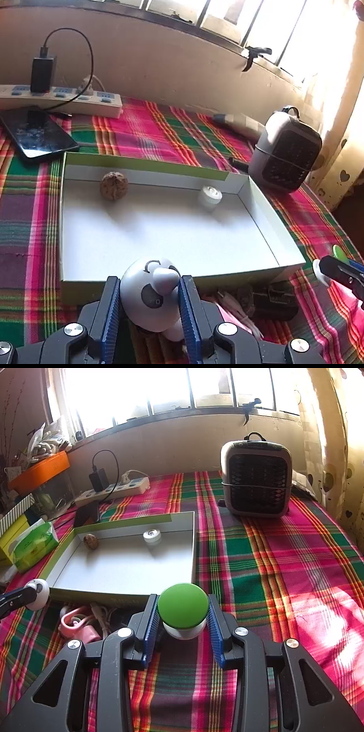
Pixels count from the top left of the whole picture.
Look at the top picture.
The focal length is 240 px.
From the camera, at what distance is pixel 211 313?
82 mm

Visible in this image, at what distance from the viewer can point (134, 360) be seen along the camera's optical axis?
4.99 inches

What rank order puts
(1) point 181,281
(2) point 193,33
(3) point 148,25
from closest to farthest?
(1) point 181,281 → (3) point 148,25 → (2) point 193,33

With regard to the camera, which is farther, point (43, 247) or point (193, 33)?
point (193, 33)

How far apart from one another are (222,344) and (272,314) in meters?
0.15

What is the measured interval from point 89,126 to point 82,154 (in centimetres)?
13.8

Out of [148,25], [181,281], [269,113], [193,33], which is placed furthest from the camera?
[269,113]

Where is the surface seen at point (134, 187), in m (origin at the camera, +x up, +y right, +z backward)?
(-0.005, -0.053, -0.269)

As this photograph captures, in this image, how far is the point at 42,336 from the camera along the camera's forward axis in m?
0.11

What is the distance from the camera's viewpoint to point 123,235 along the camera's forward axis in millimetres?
209

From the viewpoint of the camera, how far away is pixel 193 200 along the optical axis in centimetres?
29.1

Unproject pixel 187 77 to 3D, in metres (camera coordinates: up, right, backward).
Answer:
(0.272, 0.022, -0.583)

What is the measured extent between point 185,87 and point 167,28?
166 millimetres

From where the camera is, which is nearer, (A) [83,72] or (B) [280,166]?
(B) [280,166]

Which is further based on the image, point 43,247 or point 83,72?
point 83,72

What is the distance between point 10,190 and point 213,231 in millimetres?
220

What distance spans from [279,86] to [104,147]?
1.979 feet

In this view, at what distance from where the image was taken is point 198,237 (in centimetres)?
24.5

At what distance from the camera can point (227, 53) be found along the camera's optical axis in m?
0.57

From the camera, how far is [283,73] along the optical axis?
2.159 feet

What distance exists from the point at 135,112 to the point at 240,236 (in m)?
0.32

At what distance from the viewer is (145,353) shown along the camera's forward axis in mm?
134

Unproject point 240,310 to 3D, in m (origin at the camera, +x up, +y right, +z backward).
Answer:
(-0.103, 0.052, -0.176)
